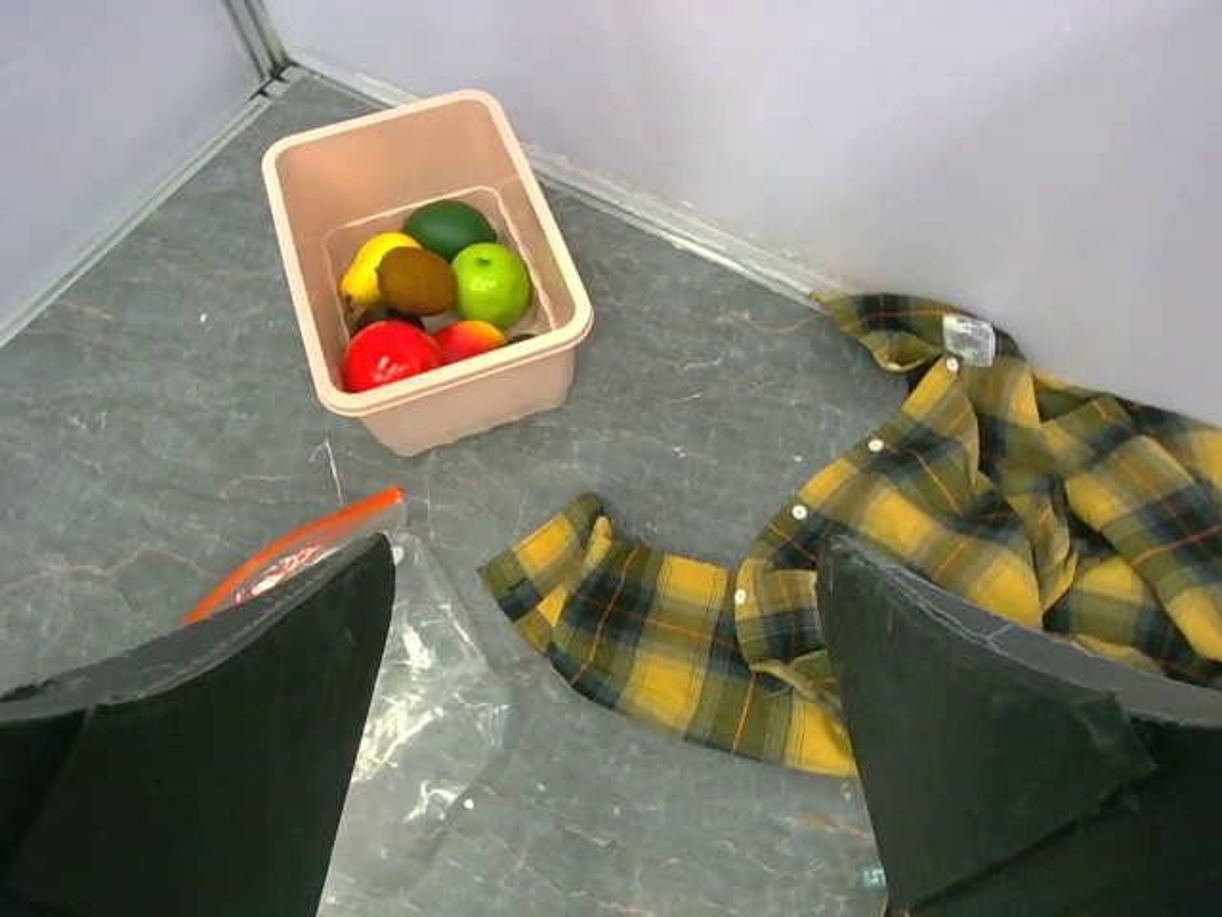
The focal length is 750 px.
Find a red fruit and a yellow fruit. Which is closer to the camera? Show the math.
Red fruit: at (388, 352), depth: about 57.7 cm
Yellow fruit: at (358, 287), depth: about 67.4 cm
Depths: 57.7 < 67.4
Answer: red fruit
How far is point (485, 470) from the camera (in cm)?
67.5
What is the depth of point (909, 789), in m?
0.104
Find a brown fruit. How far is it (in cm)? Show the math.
Location: (417, 285)
Opposite edges: (379, 281), (455, 281)
Apparent size = 455 - 379 = 76 px
True size: about 6.5 cm
Depth = focal length * true size / apparent size = 750 * 6.5 / 76 = 64.1 cm
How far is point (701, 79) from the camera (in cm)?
64.5
